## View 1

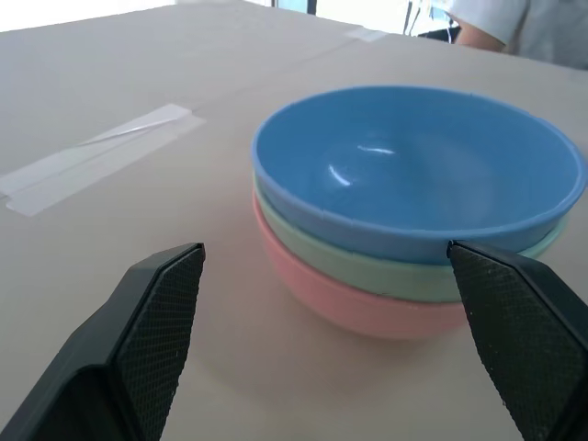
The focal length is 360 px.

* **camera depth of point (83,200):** 0.253m
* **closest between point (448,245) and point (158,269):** Point (158,269)
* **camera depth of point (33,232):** 0.226m
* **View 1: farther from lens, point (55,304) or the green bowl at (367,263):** Point (55,304)
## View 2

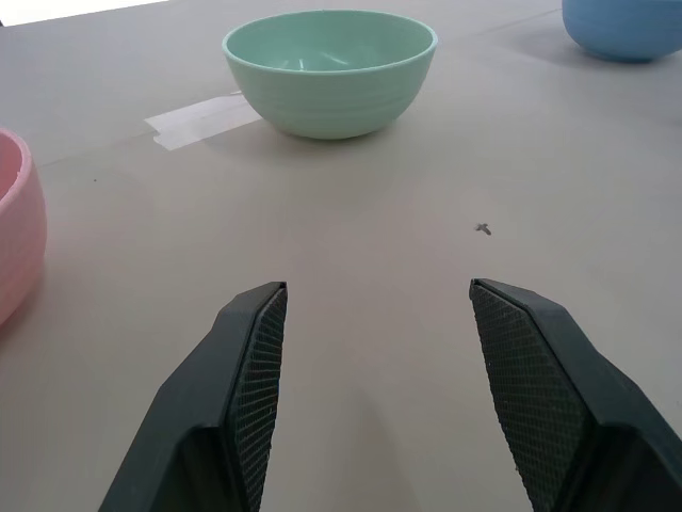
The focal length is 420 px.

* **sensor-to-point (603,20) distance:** 0.363m
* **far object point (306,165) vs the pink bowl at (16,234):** Point (306,165)
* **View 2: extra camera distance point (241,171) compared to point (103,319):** 0.088m
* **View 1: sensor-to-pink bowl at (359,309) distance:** 0.137m
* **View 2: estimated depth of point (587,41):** 0.385m
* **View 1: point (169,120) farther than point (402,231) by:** 0.237m
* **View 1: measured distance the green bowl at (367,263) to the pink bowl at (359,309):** 0.023m
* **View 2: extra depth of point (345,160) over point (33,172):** 0.108m
